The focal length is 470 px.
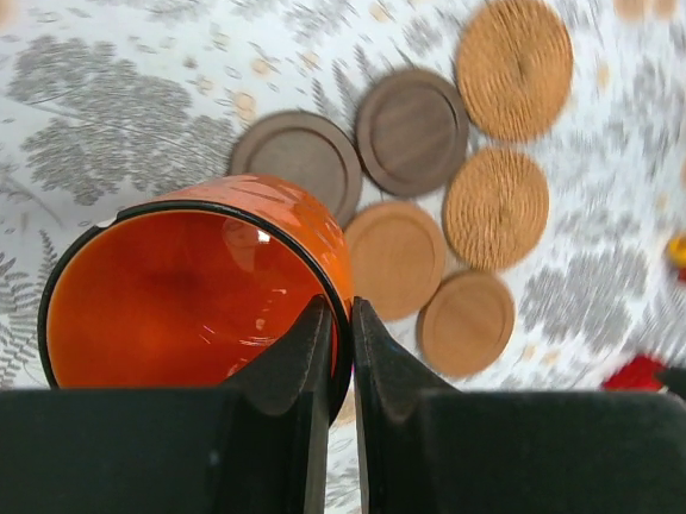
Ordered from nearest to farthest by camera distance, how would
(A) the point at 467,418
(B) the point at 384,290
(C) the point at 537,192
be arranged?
1. (A) the point at 467,418
2. (B) the point at 384,290
3. (C) the point at 537,192

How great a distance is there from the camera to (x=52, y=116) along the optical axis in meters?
0.25

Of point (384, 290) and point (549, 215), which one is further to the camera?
point (549, 215)

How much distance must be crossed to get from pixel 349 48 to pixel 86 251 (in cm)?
23.4

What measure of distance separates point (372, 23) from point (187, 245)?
209 mm

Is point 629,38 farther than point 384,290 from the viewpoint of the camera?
Yes

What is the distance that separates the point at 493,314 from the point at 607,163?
170mm

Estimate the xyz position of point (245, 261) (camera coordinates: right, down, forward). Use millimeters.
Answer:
(-41, 2, 200)

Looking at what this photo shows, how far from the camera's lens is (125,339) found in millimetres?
158

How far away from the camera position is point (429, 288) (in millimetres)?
355

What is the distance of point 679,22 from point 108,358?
505 millimetres

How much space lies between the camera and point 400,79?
1.029ft

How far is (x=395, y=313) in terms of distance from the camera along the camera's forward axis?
1.147ft

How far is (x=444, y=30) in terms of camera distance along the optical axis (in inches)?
12.75

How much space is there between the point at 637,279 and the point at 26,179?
1.644 ft

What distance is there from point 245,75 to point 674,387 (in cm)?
27.1

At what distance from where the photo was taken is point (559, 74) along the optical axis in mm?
359

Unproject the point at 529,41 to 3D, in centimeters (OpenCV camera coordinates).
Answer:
(14.0, -16.2, 34.4)

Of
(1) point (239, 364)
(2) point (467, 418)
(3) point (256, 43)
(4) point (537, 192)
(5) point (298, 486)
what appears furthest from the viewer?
(4) point (537, 192)

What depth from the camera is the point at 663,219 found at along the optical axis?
442mm

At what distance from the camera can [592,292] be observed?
0.43 m

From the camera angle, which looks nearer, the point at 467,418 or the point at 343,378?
the point at 467,418

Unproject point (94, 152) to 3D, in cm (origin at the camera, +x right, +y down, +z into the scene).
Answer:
(-14.1, -5.9, 26.4)
